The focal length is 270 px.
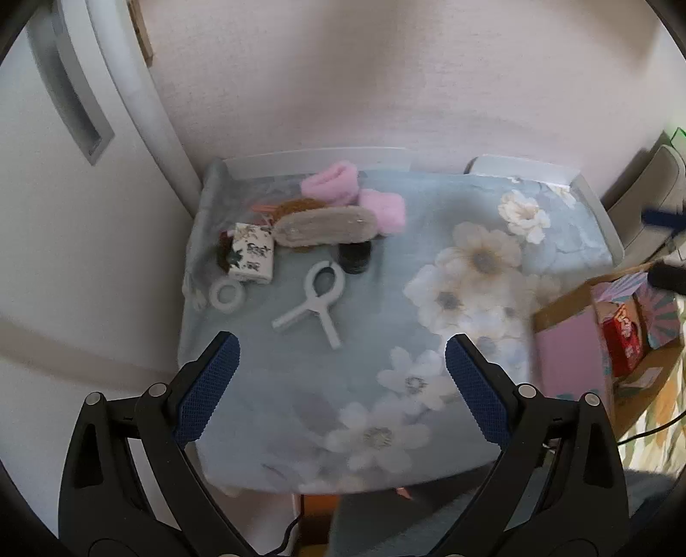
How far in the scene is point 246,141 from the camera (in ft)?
1.074

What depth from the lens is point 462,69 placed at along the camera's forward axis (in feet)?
0.738

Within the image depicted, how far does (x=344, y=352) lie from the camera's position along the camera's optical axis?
0.933 feet

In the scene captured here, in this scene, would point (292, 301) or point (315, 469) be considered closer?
point (315, 469)

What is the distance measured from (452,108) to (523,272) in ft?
0.807

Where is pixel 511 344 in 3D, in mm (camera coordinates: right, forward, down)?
(212, 276, 82)

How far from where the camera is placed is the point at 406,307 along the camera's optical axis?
12.07 inches

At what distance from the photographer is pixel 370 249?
30.6cm

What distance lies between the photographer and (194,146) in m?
0.314

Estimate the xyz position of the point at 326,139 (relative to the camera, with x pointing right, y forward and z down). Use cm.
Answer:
(-2.2, 33.5, -19.6)

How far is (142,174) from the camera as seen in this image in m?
0.236

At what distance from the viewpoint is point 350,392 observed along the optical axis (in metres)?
0.264

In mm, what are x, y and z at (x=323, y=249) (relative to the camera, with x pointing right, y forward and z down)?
(-25, 334, -37)

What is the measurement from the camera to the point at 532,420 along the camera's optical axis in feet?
0.183

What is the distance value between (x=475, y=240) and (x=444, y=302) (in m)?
0.104

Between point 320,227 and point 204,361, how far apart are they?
0.737 feet

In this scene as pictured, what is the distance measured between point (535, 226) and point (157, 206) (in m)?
0.558

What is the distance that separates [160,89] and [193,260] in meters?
0.242

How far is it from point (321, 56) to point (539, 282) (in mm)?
408

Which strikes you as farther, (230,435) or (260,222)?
(260,222)
